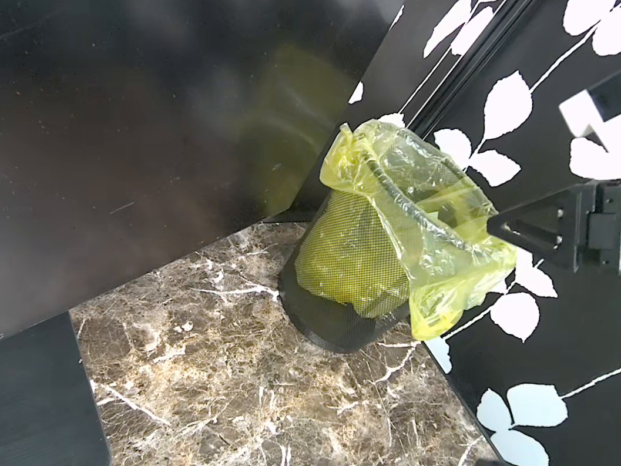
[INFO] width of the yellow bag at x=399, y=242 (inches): 9
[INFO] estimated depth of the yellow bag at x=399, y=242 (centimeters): 46
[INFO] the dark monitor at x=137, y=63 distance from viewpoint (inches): 7
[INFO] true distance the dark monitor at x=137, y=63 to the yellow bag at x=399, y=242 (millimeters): 356
